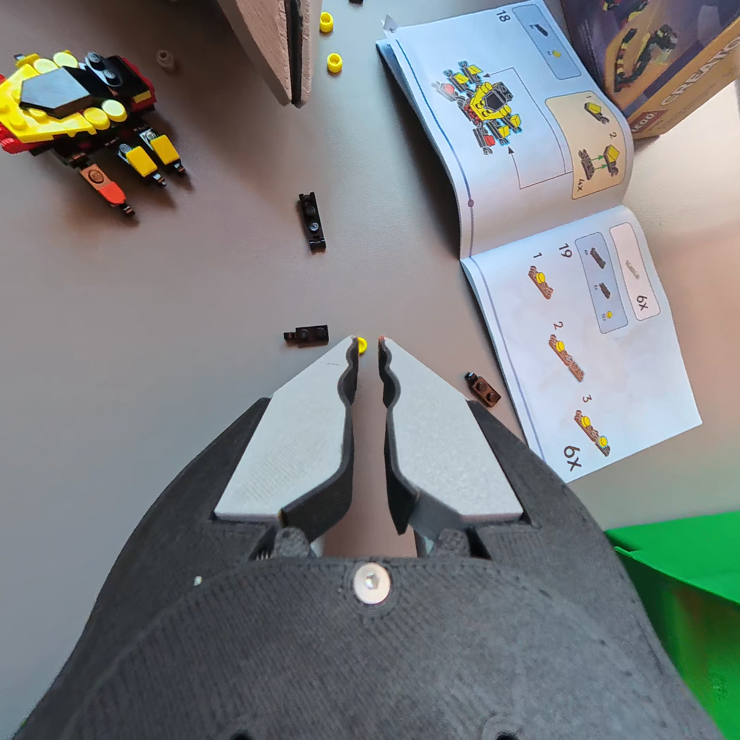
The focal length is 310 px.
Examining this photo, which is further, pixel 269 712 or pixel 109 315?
pixel 109 315

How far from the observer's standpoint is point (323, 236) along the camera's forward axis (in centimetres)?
15.8

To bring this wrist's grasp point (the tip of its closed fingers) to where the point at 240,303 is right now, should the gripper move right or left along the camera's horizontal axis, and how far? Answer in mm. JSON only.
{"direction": "left", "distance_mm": 65}

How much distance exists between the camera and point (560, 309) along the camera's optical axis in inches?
6.69

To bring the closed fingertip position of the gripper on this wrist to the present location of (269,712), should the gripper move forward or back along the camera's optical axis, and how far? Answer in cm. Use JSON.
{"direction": "back", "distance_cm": 11.5}

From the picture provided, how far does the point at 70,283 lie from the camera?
0.488 feet

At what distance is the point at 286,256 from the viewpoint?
16.0 cm

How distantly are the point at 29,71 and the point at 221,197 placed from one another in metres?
0.07

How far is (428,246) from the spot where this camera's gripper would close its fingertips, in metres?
0.06

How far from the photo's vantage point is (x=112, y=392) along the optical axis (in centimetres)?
14.9

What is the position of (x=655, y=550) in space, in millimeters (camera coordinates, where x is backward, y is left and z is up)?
(-143, -131, -83)

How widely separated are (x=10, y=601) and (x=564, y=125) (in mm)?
348

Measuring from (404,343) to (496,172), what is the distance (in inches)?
3.72

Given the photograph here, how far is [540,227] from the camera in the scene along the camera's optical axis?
0.563 feet

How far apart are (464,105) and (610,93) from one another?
3.25 inches

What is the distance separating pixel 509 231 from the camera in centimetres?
16.6

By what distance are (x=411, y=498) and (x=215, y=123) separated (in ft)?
0.65

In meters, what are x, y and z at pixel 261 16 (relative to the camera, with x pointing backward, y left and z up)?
(-0.097, 0.034, 0.110)

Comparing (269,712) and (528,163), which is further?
(528,163)

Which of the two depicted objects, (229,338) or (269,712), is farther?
(229,338)

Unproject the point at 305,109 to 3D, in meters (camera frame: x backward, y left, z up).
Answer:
(-0.163, 0.034, 0.137)

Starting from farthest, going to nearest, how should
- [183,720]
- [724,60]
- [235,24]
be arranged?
[724,60] → [235,24] → [183,720]

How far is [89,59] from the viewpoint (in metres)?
0.13

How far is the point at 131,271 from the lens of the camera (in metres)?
0.15

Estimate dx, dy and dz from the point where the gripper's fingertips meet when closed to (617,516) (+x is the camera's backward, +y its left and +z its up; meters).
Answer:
(-0.019, -0.138, -0.095)

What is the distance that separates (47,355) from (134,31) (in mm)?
166

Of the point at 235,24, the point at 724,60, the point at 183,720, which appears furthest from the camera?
the point at 724,60
